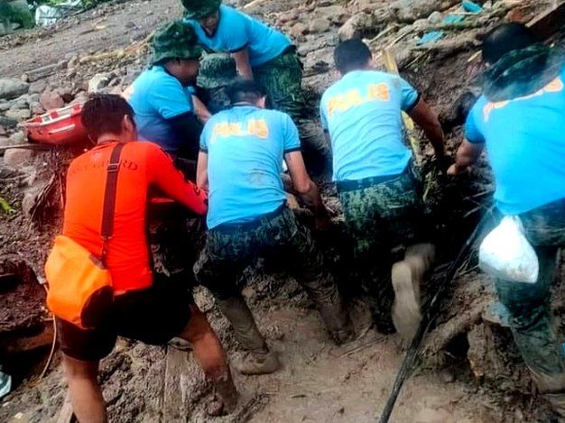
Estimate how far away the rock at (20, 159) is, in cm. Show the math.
Endpoints: (3, 157), (32, 158)
Actual span ≈ 32.2 cm
Span in pixels = √((32 - 3)² + (158 - 157)²) = 29 px
Focal length ≈ 540 px
Distance = focal length · actual span / span in pixels = 540 · 32.2 / 29 = 599.6 cm
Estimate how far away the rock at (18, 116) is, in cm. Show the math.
Endpoints: (5, 116), (32, 114)
Actual span ≈ 37.9 cm
Span in pixels = √((32 - 5)² + (116 - 114)²) = 27 px
Distance = focal length · actual span / span in pixels = 540 · 37.9 / 27 = 758.0 cm
